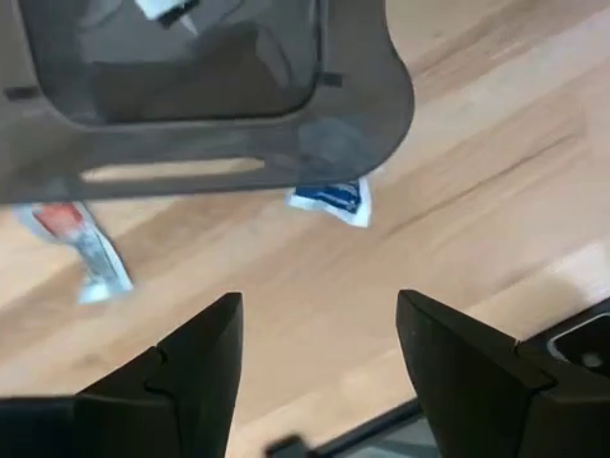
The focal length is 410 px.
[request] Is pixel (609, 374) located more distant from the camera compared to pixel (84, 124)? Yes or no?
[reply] yes
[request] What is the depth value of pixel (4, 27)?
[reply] 15.4 centimeters
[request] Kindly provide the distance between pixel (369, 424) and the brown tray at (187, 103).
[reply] 22.0 centimeters
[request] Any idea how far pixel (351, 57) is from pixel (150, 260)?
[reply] 13.4 centimeters
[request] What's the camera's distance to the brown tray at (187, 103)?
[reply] 17.7 centimeters
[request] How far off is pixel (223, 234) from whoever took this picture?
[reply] 20.2 centimeters
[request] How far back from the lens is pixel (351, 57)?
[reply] 18.2 centimeters
